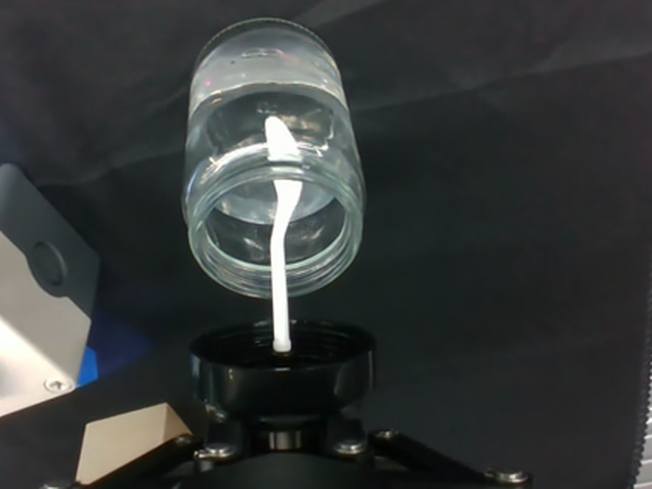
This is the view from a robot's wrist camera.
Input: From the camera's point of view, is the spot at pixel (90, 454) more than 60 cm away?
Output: no
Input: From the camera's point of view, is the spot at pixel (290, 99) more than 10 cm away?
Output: yes
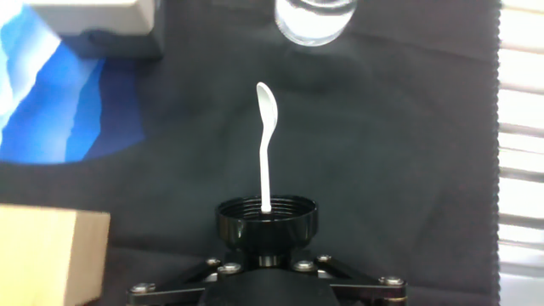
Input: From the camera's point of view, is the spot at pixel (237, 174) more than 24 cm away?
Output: yes
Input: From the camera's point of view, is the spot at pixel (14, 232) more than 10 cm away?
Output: yes
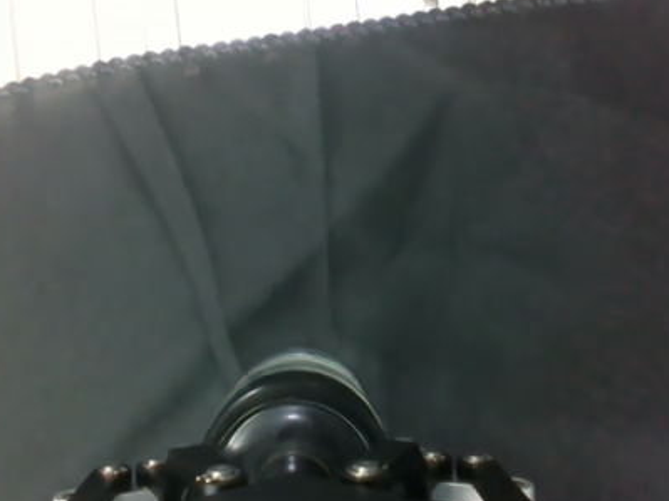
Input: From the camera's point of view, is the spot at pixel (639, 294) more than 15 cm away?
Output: yes
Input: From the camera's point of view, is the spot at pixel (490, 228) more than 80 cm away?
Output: no
